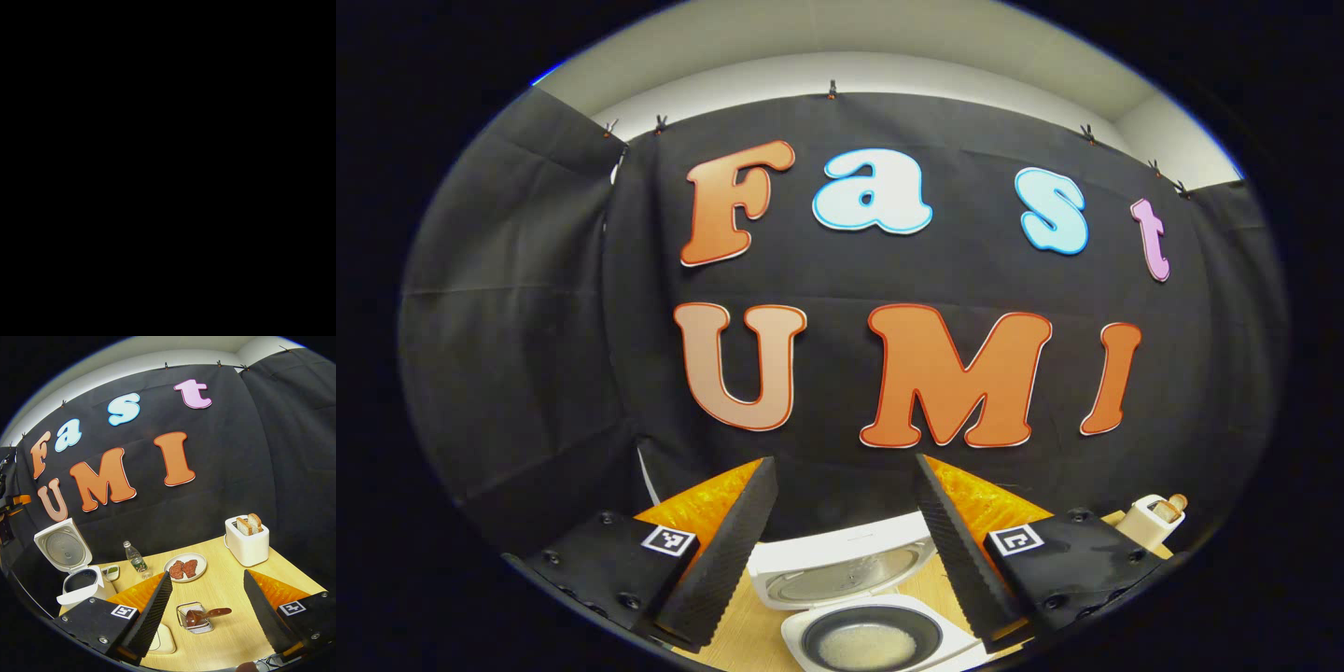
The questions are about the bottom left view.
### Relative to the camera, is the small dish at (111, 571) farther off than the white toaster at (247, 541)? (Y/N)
Y.

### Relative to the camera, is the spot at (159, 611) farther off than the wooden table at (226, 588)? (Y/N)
N.

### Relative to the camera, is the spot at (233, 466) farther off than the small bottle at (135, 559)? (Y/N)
Y.

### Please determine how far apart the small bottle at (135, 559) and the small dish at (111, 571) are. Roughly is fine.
29 cm.

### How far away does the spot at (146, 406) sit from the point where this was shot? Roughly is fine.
65 cm.

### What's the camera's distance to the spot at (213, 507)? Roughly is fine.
80 cm.

